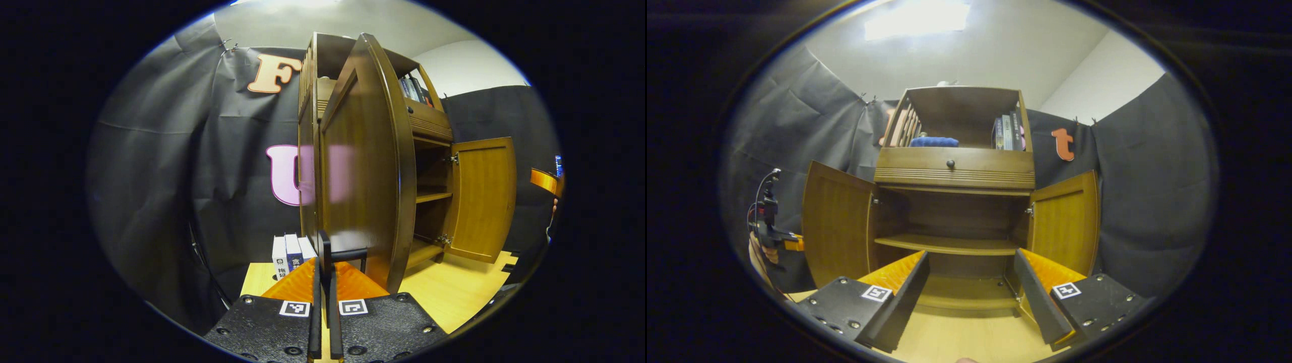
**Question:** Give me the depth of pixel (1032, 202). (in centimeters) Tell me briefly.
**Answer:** Pixel (1032, 202) lies at roughly 50.5 centimeters from the camera.

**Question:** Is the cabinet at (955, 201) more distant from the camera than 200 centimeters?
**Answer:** Nope

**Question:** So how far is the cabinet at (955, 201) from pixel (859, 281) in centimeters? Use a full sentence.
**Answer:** The real-world distance between the cabinet at (955, 201) and pixel (859, 281) is approximately 75.9 centimeters.

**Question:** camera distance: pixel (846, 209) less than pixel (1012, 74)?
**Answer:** Yep

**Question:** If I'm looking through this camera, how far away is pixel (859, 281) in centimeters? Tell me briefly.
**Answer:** The photo places pixel (859, 281) at a depth of 6.6 centimeters.

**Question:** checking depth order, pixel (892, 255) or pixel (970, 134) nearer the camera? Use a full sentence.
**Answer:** When pixel (892, 255) and pixel (970, 134) are compared by distance to the camera, the closer is pixel (892, 255).

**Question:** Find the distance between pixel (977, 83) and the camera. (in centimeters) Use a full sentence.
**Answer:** From the viewpoint of this photo, pixel (977, 83) is 206.1 centimeters away.

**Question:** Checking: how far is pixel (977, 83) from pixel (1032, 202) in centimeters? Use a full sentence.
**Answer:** A string stretched from pixel (977, 83) to pixel (1032, 202) would measure 243.8 centimeters.

